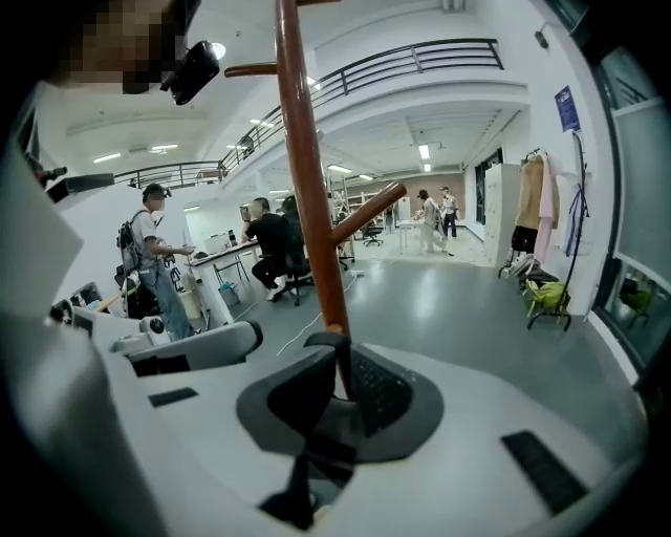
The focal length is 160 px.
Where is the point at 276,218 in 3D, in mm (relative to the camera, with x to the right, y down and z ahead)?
(-724, -540, 1692)

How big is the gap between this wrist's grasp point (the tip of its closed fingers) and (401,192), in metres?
0.145

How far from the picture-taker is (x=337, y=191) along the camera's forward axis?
3069 mm

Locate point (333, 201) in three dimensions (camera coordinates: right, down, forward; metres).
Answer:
(-0.115, -1.253, 2.959)

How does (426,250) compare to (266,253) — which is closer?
(266,253)

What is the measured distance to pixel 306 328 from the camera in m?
1.422

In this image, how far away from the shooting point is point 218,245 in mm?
1807

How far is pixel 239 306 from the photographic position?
6.604 feet

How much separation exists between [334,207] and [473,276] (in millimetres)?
2747

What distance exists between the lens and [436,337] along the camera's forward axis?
1.168 metres

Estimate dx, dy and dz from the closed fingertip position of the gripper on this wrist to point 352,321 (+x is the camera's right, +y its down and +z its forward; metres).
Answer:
(0.135, 0.493, 1.398)

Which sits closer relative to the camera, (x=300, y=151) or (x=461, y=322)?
(x=300, y=151)

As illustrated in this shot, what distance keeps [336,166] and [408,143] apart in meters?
2.048

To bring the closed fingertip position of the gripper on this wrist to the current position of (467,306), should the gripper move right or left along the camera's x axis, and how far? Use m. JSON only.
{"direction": "right", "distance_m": 1.409}

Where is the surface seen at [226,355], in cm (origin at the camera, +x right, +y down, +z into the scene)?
(-7.8, 6.1, 8.7)

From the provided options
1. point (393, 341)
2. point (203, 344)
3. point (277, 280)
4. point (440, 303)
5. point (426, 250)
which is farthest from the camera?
point (426, 250)

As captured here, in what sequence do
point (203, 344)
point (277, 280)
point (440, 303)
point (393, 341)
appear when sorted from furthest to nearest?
point (277, 280)
point (440, 303)
point (393, 341)
point (203, 344)

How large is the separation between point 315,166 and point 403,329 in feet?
4.891

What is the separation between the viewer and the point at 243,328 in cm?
9.8

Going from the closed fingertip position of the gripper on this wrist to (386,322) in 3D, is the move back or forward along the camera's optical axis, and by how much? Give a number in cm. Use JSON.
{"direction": "forward", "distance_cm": 133.6}

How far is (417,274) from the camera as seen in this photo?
239.3 centimetres

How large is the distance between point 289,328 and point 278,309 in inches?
17.57

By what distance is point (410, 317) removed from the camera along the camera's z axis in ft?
4.801

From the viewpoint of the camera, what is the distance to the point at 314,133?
0.123 m

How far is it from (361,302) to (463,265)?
218.7 cm

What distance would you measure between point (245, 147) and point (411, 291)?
18.006 feet

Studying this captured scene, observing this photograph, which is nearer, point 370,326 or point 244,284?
point 370,326
